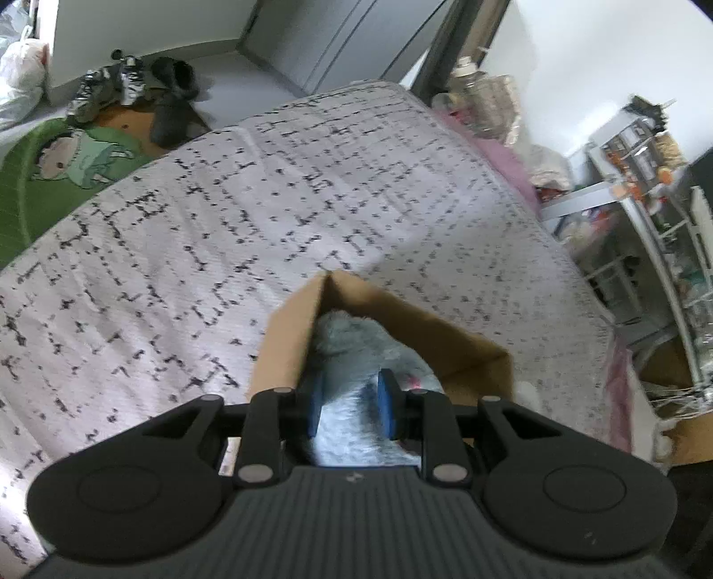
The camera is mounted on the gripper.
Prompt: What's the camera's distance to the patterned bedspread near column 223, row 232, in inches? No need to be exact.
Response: Around 10in.

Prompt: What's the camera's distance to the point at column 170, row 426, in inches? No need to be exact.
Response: Around 3in.

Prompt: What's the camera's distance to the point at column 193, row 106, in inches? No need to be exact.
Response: Around 36in.

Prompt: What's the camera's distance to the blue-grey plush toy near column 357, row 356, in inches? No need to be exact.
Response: Around 6in.

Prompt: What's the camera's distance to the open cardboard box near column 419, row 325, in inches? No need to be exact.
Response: Around 8in.

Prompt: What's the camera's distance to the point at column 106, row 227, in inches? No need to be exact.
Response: Around 8in.

